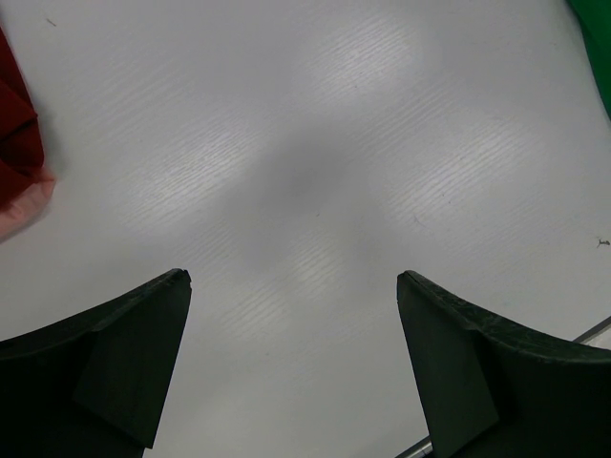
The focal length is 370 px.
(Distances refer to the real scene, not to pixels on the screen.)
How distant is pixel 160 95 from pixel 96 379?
236mm

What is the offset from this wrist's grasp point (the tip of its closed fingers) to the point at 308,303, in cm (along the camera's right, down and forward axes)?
(0.6, 4.2, 16.3)

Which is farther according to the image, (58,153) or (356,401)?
(356,401)

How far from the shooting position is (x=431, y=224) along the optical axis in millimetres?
312

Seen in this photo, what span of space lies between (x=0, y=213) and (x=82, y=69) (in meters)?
0.113

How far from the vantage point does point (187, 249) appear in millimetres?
293

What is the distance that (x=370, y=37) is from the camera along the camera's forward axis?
0.916 feet

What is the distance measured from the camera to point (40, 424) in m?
0.068

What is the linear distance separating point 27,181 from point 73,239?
0.057 m

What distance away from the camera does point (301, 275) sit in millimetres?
307

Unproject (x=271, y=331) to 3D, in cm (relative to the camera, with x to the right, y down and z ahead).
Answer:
(-3.1, 8.2, 31.3)

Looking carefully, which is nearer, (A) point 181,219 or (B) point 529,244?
(A) point 181,219

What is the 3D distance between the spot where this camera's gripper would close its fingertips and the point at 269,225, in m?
0.151

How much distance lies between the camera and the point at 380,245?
0.310 meters

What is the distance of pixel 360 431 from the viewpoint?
1.123ft

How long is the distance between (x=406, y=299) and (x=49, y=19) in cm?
29.6

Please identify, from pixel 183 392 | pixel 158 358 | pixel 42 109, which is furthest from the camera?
pixel 183 392

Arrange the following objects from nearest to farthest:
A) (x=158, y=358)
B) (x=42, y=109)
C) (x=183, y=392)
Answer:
(x=158, y=358)
(x=42, y=109)
(x=183, y=392)

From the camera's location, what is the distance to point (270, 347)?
0.316 meters

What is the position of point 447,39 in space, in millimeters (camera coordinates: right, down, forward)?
(107, -151, 286)

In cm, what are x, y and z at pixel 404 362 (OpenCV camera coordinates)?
(8.6, 11.5, 33.4)

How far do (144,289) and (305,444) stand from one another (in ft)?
0.932

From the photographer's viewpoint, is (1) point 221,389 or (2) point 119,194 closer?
(2) point 119,194

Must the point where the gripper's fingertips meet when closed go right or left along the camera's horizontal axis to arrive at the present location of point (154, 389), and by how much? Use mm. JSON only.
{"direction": "left", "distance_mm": 42}

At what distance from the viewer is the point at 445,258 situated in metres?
0.319

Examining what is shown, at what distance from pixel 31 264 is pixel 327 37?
0.282m

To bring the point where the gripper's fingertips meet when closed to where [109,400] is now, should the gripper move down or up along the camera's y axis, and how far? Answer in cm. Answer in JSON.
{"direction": "down", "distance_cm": 2.4}
